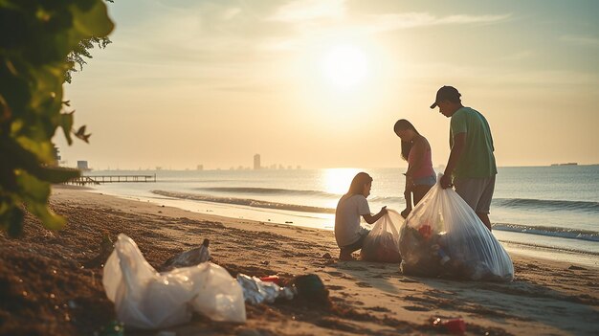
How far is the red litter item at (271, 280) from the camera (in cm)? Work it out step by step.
Edges: (260, 277), (280, 281)
Real size ≈ 16.6 cm
Size in the image = √((280 − 260)² + (281 − 277)²) = 20 px
Focal length ≈ 590 px
Depth = focal length × real size / size in the image = 590 × 16.6 / 20 = 489.7 cm
